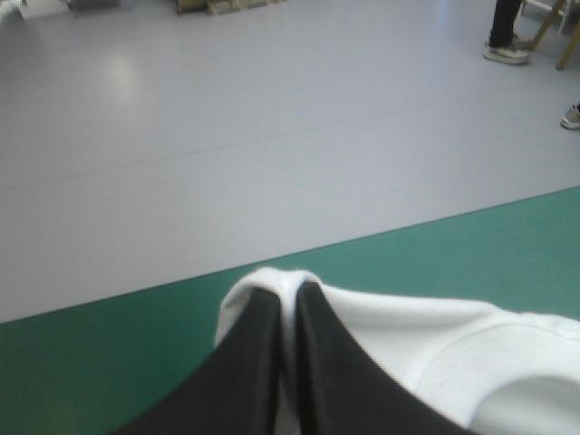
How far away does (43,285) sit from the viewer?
67.83 inches

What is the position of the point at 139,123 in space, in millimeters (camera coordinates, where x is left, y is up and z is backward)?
(873, 424, -2664)

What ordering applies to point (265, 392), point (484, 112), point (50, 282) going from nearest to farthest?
point (265, 392) → point (50, 282) → point (484, 112)

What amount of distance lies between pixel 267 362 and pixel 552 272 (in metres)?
0.629

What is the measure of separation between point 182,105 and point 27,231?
1195 mm

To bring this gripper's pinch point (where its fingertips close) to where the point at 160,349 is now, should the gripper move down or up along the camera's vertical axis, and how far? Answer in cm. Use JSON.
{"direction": "down", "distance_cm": 15.8}

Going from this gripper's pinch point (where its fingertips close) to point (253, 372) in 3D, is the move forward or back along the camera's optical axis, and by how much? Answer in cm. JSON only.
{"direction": "back", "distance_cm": 4.5}

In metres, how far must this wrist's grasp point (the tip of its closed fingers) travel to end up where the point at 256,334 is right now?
0.033

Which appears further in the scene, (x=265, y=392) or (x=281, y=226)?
(x=281, y=226)

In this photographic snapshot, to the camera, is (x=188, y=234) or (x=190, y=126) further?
(x=190, y=126)

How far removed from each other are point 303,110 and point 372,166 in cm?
68.2

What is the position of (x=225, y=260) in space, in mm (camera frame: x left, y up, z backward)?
(239, -255, -1746)

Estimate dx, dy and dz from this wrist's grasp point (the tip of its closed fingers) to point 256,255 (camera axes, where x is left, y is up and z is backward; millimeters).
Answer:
(122, -203, -1633)

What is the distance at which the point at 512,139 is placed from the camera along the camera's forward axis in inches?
89.41

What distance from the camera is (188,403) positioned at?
66 millimetres

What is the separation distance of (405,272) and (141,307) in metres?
0.362

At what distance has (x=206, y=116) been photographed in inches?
105.40

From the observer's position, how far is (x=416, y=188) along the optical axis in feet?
6.600

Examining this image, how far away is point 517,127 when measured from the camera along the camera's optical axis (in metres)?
2.359

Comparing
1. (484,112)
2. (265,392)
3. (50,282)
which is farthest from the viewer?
(484,112)

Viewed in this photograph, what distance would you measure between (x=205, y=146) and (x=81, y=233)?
778 millimetres

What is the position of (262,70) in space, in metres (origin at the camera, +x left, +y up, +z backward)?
(0.169, 0.871, -3.119)

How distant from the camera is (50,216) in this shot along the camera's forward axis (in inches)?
80.81

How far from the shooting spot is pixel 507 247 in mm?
635

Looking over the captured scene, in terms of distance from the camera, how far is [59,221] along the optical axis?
2.018 m

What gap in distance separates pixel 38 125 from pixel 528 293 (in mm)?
2873

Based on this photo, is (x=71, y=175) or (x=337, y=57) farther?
(x=337, y=57)
